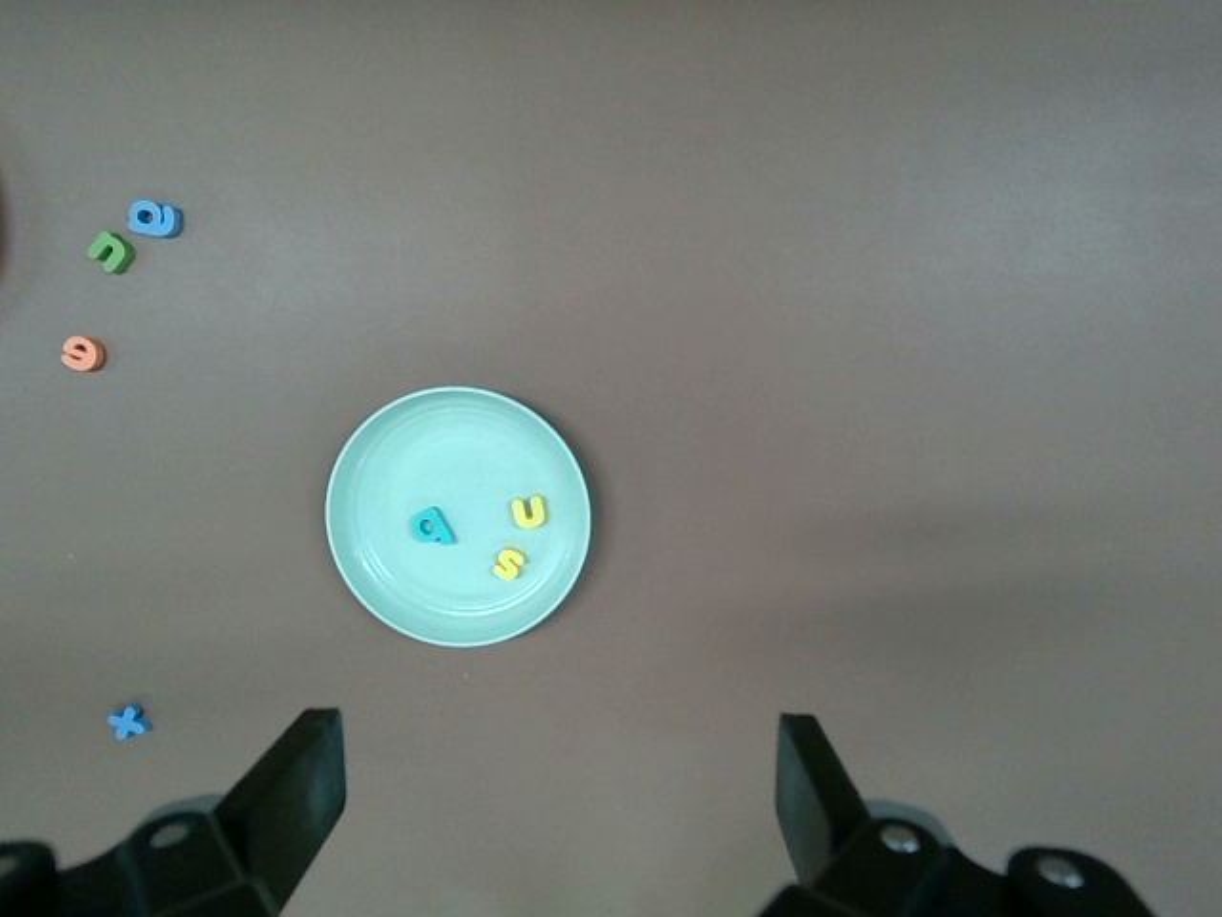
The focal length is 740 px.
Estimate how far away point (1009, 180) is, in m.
0.54
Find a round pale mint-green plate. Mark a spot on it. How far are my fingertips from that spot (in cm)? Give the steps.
Where the fingertips would meet: pixel (567, 730), depth: about 16.4 cm
Round pale mint-green plate: pixel (464, 453), depth: about 56.4 cm
Ahead = object depth - fingertip depth = 56.4 - 16.4 = 40.0 cm
Right of the fingertips: about -10.4 cm
Down from the fingertips: about -6.6 cm
Total distance = sqrt(ahead^2 + right^2 + down^2) = sqrt(40.0^2 + (-10.4)^2 + (-6.6)^2) = 41.9 cm
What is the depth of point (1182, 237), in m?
0.54
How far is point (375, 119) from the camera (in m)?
0.53
